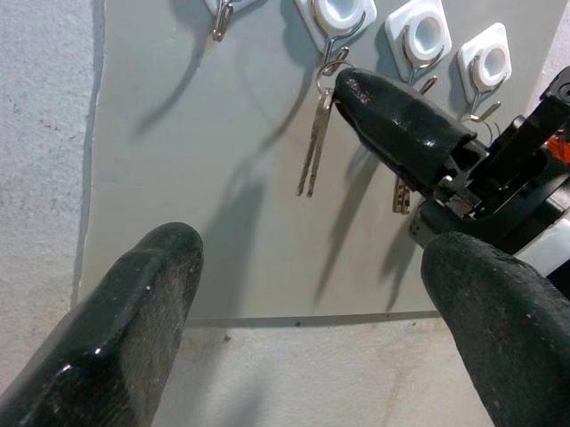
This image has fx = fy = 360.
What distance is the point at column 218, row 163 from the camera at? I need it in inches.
Estimated at 7.6 in.
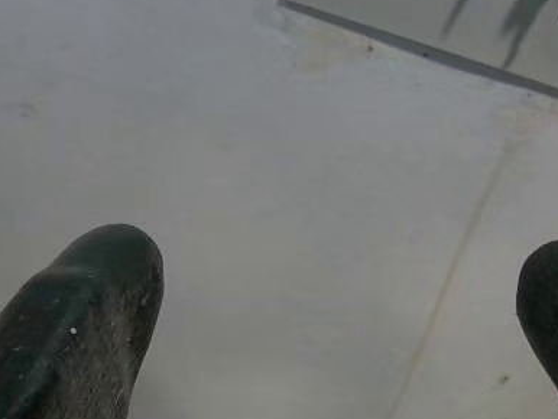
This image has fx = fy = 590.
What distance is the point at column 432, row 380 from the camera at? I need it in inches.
Estimated at 28.1 in.
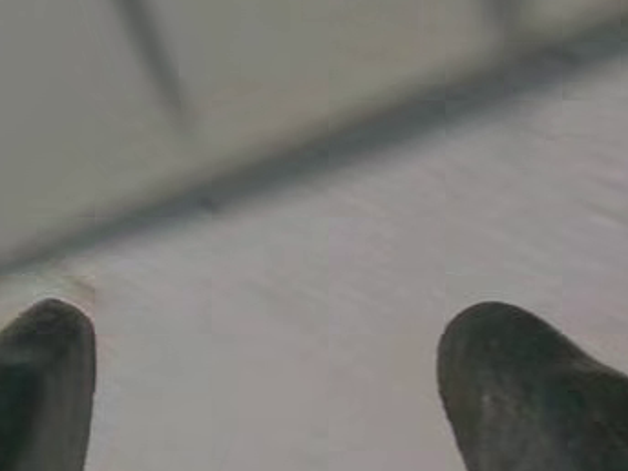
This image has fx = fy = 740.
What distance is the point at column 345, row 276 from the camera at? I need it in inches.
Estimated at 6.4 in.
